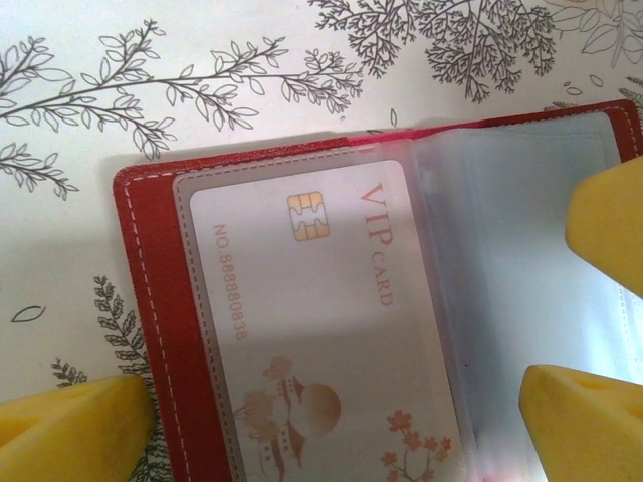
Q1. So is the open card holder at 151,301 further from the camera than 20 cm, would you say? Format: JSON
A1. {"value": false}

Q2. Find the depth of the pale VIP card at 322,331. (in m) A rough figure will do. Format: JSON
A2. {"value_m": 0.09}

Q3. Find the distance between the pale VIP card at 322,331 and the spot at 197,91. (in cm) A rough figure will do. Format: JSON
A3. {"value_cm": 7}

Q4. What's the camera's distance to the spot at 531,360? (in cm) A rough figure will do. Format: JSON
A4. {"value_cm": 10}

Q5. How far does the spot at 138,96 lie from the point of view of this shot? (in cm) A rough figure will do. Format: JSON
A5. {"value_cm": 10}

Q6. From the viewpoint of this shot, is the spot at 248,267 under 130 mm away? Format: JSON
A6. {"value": true}

